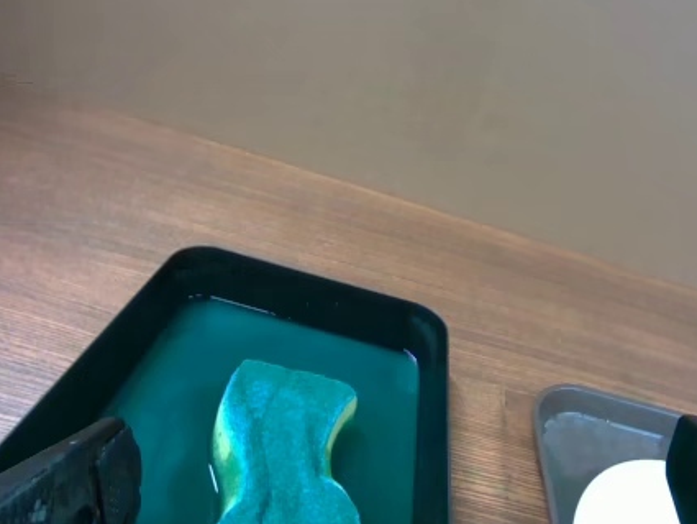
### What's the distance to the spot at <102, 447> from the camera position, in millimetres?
90 millimetres

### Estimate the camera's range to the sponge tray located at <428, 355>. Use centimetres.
35.8 centimetres

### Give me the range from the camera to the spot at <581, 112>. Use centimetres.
53.0 centimetres

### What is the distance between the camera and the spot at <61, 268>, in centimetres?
38.1 centimetres

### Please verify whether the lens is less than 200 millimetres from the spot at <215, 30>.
No

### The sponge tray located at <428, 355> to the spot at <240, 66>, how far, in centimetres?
38.5 centimetres

